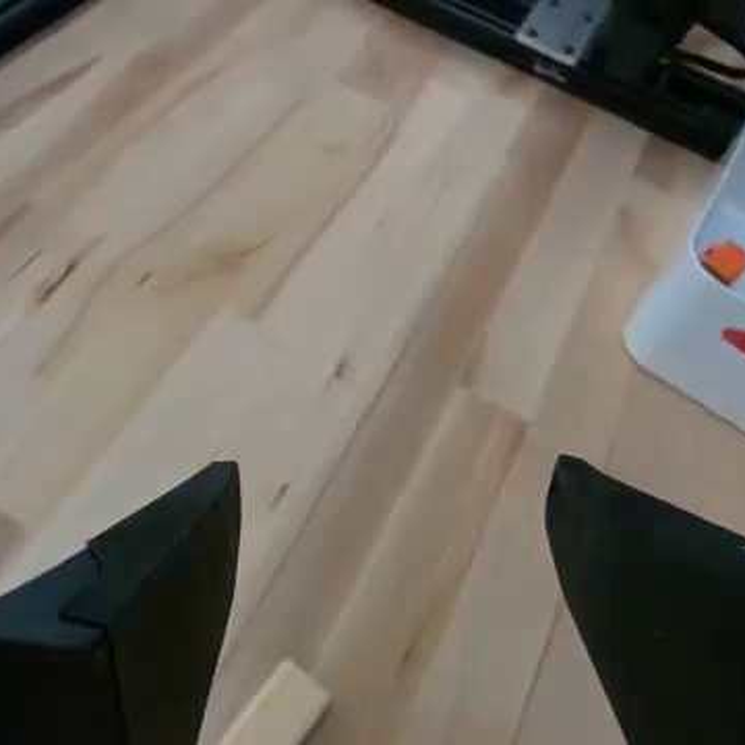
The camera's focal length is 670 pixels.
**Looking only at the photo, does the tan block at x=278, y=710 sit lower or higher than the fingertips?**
lower

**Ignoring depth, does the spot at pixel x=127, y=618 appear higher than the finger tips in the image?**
no

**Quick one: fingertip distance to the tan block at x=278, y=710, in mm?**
203 millimeters

